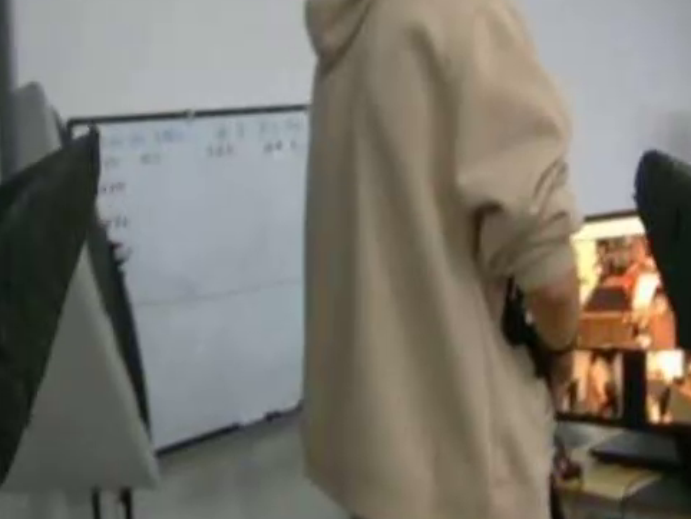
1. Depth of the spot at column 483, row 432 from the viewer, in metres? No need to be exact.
Somewhere near 1.00 m.
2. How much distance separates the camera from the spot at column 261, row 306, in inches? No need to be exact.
The camera is 112 in from the spot at column 261, row 306.
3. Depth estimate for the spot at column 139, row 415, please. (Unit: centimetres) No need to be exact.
I'd estimate 156 cm.
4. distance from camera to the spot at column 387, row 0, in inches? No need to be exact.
44 in from the camera.
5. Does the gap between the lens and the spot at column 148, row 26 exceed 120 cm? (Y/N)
Y
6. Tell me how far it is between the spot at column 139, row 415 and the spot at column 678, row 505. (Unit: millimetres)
Roughly 1155 mm in a straight line.
